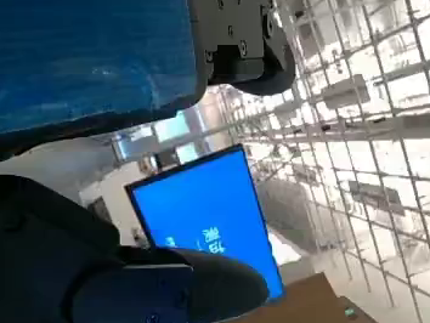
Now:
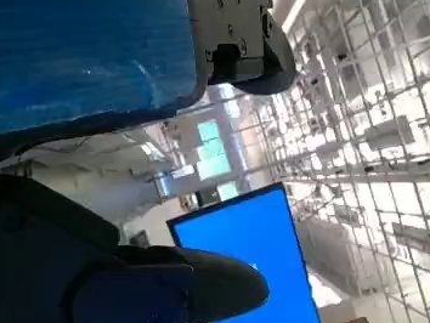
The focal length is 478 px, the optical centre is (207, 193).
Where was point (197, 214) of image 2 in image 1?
[156, 178]
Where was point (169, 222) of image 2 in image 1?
[128, 187]
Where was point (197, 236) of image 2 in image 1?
[157, 202]
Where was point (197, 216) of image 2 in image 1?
[156, 181]
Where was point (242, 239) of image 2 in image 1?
[203, 203]
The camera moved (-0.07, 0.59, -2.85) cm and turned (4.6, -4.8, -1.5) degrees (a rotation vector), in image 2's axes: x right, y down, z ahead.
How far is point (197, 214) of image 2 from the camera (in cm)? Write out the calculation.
Same point in image 1: (156, 178)
Lens distortion: small
With the camera's turn undone = (156, 178) rotated by (-4.6, 4.8, 1.5) degrees = (196, 216)
Disparity in y = 216 - 214 = 2 px, too small to triangulate
Depth: about 135.2 cm
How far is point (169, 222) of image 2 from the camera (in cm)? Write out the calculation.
Same point in image 1: (128, 187)
Lens distortion: small
With the camera's turn undone = (128, 187) rotated by (-4.6, 4.8, 1.5) degrees = (168, 224)
Disparity in y = 224 - 222 = 2 px, too small to triangulate
Depth: about 134.5 cm
